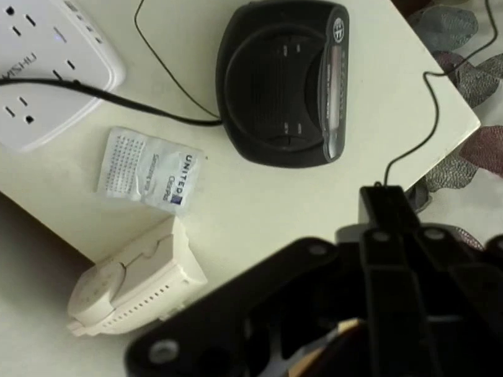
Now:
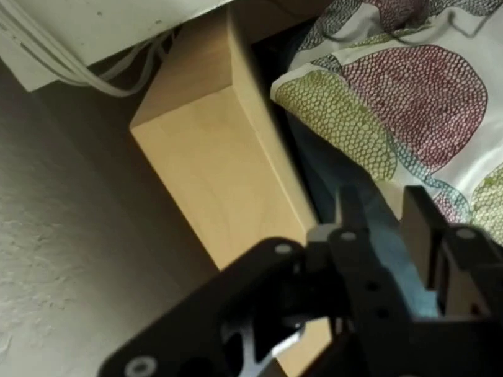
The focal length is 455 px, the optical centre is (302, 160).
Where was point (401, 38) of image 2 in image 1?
hidden
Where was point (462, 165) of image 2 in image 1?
hidden
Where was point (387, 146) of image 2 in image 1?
hidden
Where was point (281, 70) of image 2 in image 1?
hidden
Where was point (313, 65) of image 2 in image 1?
hidden
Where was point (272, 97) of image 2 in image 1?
hidden
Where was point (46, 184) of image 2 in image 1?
out of view
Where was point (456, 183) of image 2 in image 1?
hidden
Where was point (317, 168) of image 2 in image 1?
hidden
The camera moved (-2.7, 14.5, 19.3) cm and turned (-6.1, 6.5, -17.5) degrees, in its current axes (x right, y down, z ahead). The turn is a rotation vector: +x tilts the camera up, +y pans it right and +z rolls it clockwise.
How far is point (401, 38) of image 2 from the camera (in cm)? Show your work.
Match in image 1: hidden, so can't triangulate
Depth ~ 38.9 cm
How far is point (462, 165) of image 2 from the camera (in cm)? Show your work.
Match in image 1: hidden, so can't triangulate
Depth ~ 35.3 cm
